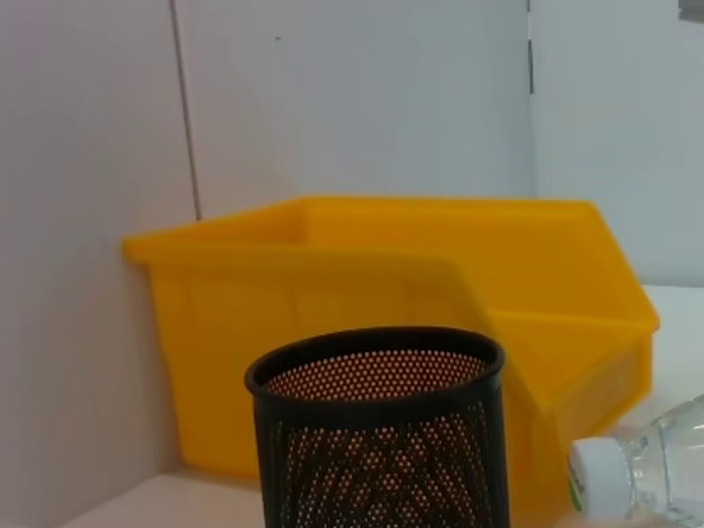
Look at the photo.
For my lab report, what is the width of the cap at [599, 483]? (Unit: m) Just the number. 0.024
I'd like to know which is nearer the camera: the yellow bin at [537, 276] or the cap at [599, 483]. cap
